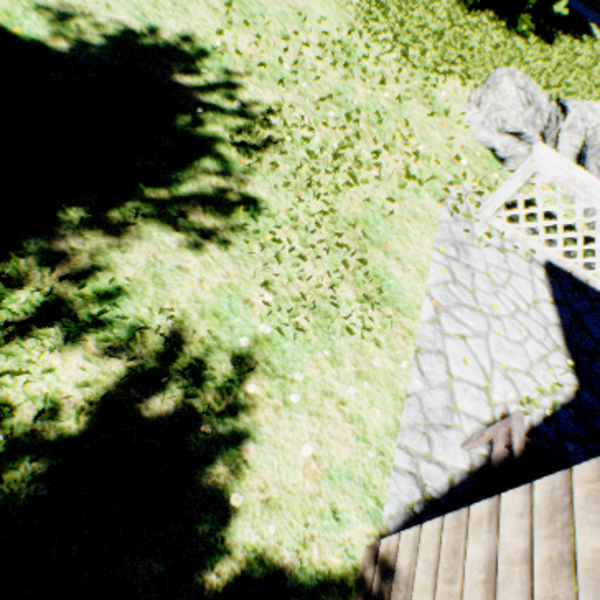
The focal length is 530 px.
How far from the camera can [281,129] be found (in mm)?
5829

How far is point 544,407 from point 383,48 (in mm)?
5784

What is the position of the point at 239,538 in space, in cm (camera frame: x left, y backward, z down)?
(38, -341, 153)

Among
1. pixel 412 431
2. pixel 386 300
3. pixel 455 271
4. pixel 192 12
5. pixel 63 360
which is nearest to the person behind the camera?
pixel 63 360

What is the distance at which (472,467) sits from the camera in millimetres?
4460

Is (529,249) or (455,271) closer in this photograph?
(455,271)

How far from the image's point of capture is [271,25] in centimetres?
705

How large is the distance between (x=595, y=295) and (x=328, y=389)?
14.6 ft

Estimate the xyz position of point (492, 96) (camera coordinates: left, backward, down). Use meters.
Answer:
(-2.89, -7.82, -3.06)

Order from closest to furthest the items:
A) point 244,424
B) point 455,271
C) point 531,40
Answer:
point 244,424 < point 455,271 < point 531,40

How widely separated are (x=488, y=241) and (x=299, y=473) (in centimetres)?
402

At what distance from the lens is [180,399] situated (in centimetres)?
375

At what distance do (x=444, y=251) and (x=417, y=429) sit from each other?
7.57 feet

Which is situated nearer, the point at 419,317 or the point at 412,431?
the point at 412,431

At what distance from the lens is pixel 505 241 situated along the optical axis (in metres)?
6.57

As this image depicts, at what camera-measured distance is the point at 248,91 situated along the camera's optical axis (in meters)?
6.04

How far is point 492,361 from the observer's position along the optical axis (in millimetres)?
5273

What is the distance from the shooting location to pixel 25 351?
3.50 meters

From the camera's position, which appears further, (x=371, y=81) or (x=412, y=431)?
(x=371, y=81)

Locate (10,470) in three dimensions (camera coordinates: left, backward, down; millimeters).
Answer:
(1672, -3111, 986)

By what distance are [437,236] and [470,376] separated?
70.1 inches

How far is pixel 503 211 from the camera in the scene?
6.48 metres

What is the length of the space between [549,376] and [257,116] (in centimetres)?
424
